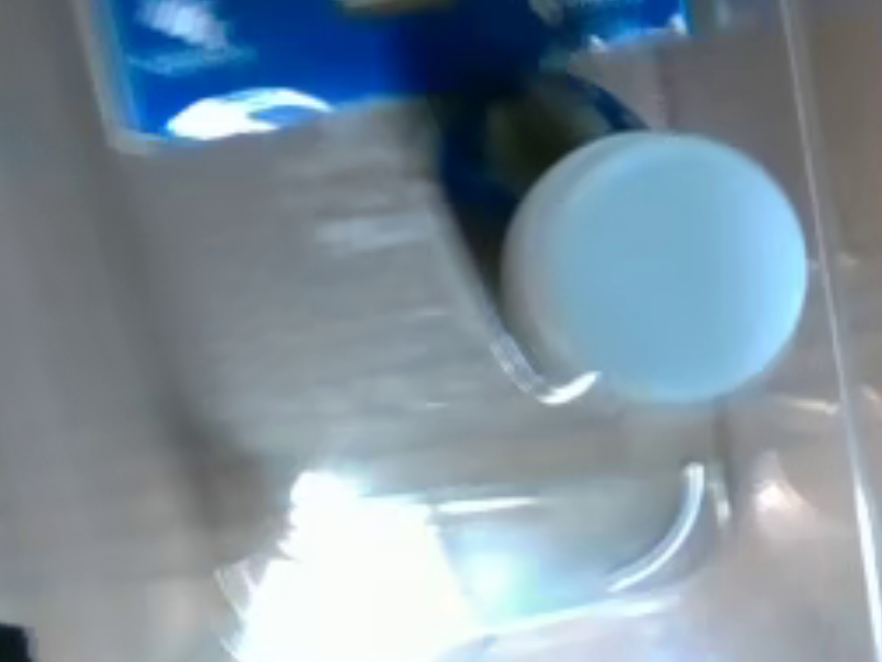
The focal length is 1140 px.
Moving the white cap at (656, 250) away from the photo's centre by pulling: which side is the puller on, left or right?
right
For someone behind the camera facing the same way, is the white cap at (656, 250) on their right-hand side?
yes
